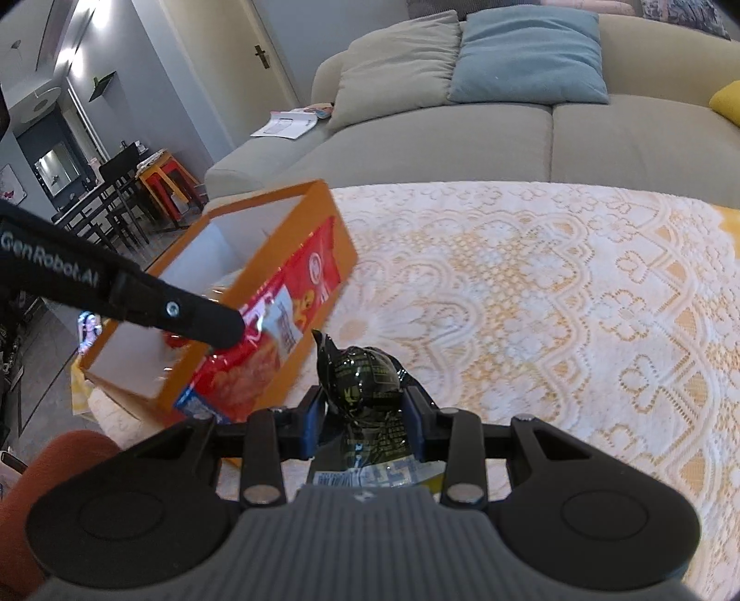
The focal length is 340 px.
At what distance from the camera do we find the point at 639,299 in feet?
0.788

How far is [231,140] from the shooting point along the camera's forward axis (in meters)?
2.252

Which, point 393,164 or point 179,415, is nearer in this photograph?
point 179,415

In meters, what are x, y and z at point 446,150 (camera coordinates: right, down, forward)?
(0.159, -0.315, 0.604)

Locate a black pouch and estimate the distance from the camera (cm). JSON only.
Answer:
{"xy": [366, 384], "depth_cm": 13.2}

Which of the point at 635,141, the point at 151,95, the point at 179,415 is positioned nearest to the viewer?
the point at 179,415

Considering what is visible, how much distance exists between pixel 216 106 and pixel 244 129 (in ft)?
1.038

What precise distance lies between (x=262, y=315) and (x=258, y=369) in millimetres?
45

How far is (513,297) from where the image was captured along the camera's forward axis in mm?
300

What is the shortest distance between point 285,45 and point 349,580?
1892 millimetres

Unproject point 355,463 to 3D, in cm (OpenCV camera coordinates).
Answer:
(-0.3, 5.8, 12.6)

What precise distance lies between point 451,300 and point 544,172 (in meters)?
0.348

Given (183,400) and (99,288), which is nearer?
(99,288)

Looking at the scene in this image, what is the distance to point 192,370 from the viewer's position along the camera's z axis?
0.709 feet

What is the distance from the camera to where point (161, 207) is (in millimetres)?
2400

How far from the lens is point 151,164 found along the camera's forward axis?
2.041 metres

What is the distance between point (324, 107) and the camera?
1.118m

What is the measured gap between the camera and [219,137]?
7.004ft
